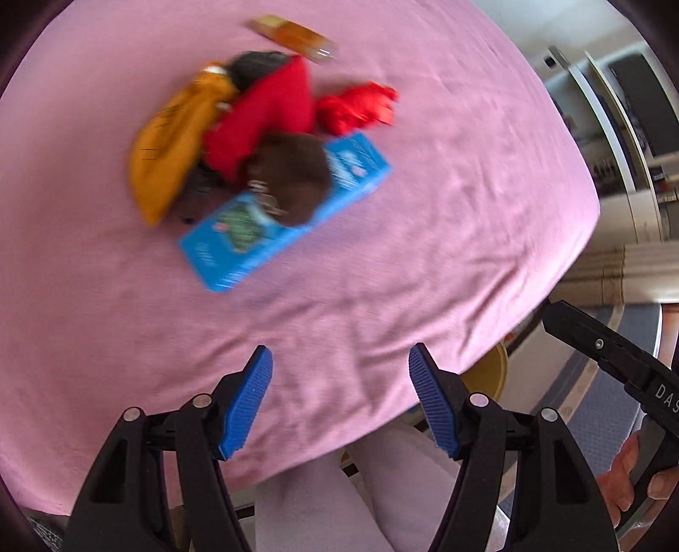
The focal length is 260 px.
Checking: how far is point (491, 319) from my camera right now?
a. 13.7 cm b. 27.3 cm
b. 27.3 cm

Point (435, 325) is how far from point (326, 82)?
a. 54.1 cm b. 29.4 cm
b. 29.4 cm

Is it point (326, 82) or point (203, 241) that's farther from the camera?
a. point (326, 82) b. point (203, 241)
a. point (326, 82)

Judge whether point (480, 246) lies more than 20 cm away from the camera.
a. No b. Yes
b. Yes

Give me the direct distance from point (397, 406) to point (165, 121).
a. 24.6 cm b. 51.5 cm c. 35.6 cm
c. 35.6 cm

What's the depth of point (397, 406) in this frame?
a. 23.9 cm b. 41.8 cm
a. 23.9 cm

